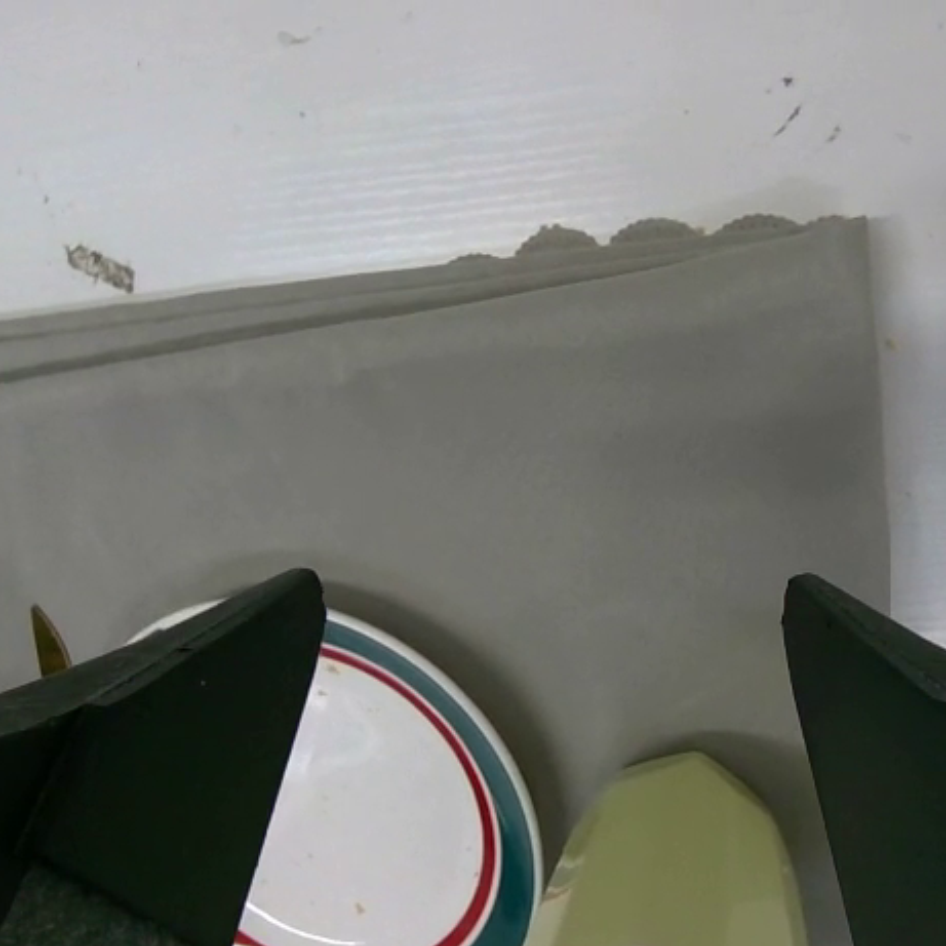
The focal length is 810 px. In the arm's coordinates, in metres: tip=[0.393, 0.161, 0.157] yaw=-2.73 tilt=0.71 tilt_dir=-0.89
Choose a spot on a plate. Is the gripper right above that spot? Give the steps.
Plate: pixel (401, 862)
Going straight down, the gripper lands at: (651, 473)
Gap right in the image ~ -0.100 m
Gap up in the image ~ -0.166 m
Image right, in the arm's axes = (cos(yaw), sin(yaw)) = (cos(-2.73), sin(-2.73)) = (-0.916, -0.400)
Image up, in the arm's axes = (-sin(yaw), cos(yaw)) = (0.400, -0.916)
Move = gap right * image right + gap up * image up = -0.100 * (-0.916, -0.400) + (-0.166) * (0.400, -0.916) = (0.025, 0.192) m
Goal = tip + move = (0.393, 0.161) + (0.025, 0.192) = (0.418, 0.353) m
Length of the move = sqrt(0.025**2 + 0.192**2) = 0.194 m
Lined up (within 0.02 m)? 0.194 >= 0.02, so no
